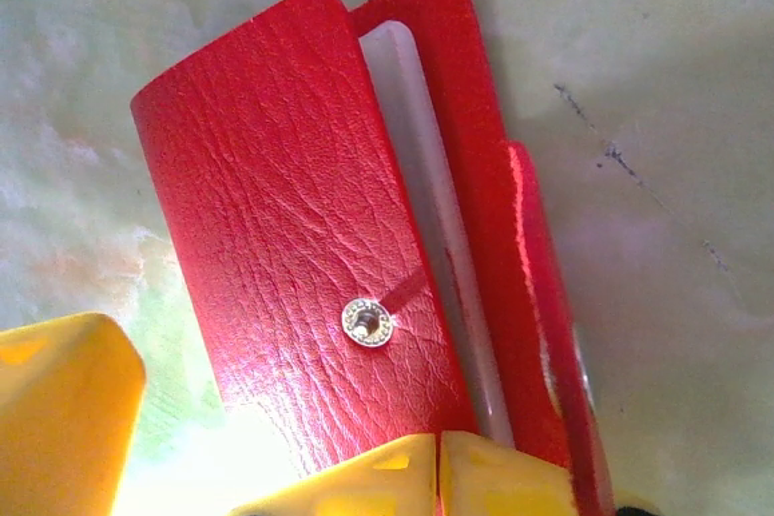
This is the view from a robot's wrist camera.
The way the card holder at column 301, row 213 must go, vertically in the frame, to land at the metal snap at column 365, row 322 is down.
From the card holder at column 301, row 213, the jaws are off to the right as seen in the photo.
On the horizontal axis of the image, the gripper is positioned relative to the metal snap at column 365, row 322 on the right.
